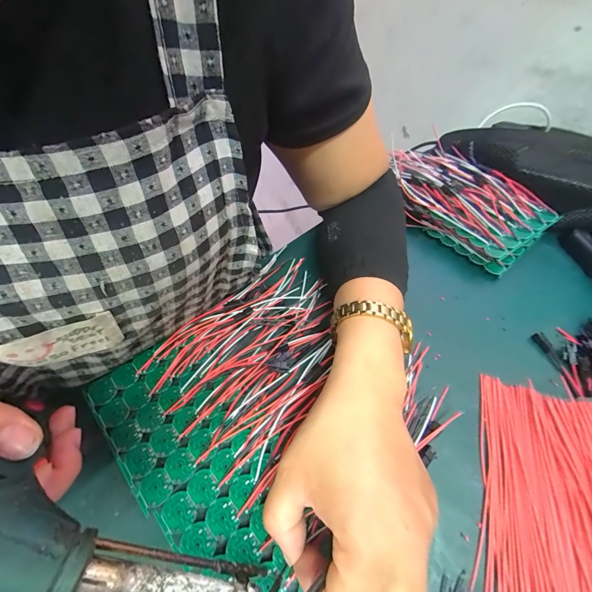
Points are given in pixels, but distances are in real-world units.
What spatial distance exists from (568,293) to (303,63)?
1.114 feet

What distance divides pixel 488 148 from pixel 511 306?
0.238 m

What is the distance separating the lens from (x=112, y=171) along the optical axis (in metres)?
0.124

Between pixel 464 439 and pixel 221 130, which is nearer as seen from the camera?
pixel 221 130

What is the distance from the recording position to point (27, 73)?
11.1 centimetres

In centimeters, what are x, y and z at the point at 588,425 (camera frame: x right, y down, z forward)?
(20.9, 9.2, 20.5)

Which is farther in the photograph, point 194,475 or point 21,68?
point 194,475

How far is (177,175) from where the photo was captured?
0.141 meters

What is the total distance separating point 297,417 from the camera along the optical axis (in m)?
0.210

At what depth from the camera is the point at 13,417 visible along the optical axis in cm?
14.1

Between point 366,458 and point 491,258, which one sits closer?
point 366,458

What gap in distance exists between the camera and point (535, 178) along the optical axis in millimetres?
349

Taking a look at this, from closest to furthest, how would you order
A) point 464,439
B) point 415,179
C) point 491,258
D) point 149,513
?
1. point 149,513
2. point 464,439
3. point 491,258
4. point 415,179

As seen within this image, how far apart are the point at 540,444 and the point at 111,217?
30.4 centimetres

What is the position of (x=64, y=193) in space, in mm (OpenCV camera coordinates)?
(-98, -44, 122)

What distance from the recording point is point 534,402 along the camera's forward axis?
22.4cm

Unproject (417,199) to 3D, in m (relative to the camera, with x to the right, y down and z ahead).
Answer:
(0.149, -0.118, 0.350)

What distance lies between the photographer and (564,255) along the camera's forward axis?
0.330 meters

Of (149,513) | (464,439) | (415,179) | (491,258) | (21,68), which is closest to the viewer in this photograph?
(21,68)

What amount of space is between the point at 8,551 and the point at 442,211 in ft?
1.311

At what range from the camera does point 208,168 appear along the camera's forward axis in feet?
0.494

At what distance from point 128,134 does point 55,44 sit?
38 mm

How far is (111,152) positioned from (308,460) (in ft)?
0.565
